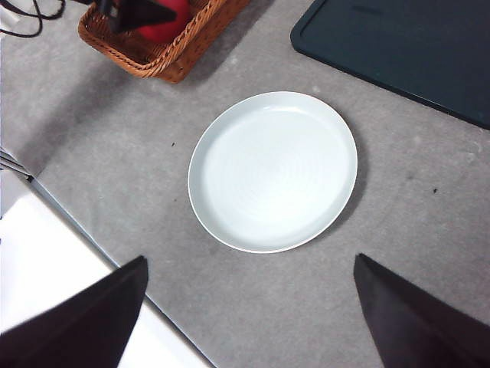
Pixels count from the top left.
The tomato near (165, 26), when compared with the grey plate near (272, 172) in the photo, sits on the left.
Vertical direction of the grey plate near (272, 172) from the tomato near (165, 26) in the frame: down
